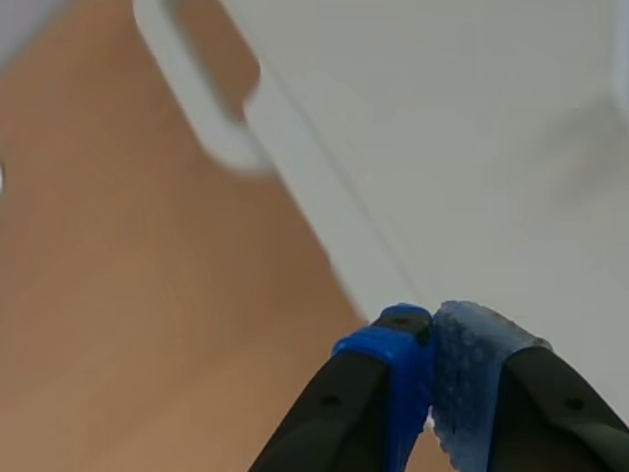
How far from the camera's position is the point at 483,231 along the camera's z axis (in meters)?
0.236

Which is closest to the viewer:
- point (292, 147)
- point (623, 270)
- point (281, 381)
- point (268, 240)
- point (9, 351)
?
point (623, 270)

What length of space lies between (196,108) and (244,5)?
2.06 inches

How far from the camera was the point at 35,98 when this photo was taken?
28.34 inches

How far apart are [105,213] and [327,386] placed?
56.8cm

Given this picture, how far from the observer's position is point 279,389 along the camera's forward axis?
499mm

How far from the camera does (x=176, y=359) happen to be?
55.0 centimetres

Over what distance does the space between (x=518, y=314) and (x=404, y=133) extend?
0.086 meters

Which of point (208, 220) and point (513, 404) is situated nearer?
point (513, 404)

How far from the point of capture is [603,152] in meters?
0.226

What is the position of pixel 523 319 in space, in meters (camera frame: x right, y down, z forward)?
(0.073, 0.029, 0.221)

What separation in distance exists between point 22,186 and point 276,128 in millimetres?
492

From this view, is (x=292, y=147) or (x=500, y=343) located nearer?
(x=500, y=343)

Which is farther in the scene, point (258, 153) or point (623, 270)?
point (258, 153)

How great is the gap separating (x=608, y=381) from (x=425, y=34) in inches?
6.07

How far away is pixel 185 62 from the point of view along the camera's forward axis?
0.337 meters

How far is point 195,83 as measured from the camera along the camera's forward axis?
1.084 ft

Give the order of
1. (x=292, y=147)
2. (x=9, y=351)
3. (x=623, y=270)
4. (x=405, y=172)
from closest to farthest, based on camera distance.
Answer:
1. (x=623, y=270)
2. (x=405, y=172)
3. (x=292, y=147)
4. (x=9, y=351)

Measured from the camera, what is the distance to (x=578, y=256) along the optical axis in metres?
0.219

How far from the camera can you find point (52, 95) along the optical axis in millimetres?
708

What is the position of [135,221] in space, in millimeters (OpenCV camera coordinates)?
(-160, -11, 610)

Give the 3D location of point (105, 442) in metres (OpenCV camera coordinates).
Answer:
(-0.180, 0.179, 0.563)

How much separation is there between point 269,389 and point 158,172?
0.232m
